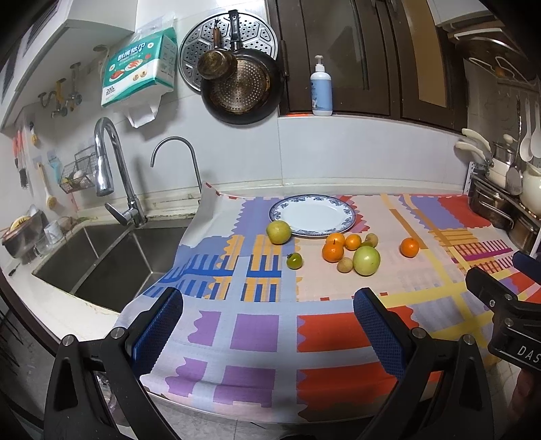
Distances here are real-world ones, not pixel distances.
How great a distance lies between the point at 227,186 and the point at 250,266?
338 millimetres

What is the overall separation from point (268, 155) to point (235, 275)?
1.210ft

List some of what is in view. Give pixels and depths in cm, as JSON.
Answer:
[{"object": "white plate", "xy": [312, 217], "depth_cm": 51.4}, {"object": "yellow-green round fruit", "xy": [278, 232], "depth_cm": 41.0}, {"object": "steel sink", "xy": [101, 260], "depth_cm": 46.5}, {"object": "big green apple", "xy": [367, 260], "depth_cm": 31.1}, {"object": "small green tomato", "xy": [295, 260], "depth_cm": 35.7}]

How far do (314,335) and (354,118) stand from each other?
1.784 feet

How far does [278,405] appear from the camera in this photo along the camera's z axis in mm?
163

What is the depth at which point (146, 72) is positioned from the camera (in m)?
0.345

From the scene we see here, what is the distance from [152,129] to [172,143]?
0.093 meters

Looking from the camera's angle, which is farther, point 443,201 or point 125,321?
point 443,201

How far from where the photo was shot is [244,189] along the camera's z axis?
2.041ft

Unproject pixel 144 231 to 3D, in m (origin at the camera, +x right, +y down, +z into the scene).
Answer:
(-0.408, 0.006, 0.600)

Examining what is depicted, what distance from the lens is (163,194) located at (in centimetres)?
66.5

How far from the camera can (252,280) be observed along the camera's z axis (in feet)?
1.143

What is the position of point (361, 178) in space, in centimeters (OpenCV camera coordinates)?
(28.6, -15.9, 57.9)

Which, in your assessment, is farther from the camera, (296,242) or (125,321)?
(296,242)

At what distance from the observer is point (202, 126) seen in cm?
53.7

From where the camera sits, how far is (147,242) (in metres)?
0.621

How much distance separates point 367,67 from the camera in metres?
0.442

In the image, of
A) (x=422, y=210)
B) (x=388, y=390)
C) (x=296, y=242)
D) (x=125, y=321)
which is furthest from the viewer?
(x=422, y=210)
